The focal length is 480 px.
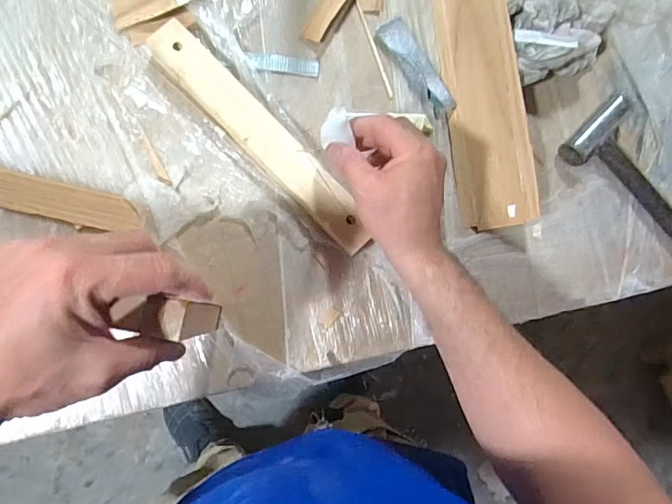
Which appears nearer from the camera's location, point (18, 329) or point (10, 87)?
point (18, 329)

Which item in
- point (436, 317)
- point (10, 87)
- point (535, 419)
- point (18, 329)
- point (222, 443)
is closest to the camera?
point (18, 329)

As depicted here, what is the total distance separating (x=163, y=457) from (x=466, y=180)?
1.06 meters

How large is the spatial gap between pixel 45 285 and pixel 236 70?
1.097ft

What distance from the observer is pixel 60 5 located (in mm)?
489

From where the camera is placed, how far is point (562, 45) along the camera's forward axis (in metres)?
0.51

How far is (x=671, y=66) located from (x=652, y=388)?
1066 mm

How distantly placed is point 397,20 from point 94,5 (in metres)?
0.32

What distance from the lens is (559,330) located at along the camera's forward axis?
1.42m

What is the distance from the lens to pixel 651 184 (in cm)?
54.8

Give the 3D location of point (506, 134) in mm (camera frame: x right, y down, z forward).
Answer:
(178, -123, 503)

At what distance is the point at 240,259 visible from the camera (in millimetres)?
483

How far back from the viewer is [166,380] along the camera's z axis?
0.46 meters

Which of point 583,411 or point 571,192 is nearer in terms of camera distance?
point 583,411

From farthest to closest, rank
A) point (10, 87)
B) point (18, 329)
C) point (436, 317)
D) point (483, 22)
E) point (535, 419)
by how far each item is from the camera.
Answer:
point (483, 22) > point (10, 87) > point (436, 317) > point (535, 419) > point (18, 329)

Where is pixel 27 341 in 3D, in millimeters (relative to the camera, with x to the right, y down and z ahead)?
(-152, 44, 237)

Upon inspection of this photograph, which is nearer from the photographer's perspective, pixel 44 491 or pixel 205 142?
pixel 205 142

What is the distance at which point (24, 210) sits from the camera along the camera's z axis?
46.3 centimetres

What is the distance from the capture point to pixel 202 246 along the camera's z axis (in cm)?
48.0

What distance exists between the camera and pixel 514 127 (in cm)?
50.1

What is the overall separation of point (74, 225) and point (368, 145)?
293 mm

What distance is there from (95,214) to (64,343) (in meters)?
0.26

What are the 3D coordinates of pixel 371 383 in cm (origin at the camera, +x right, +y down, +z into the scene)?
(9.2, 34.3, 125.3)
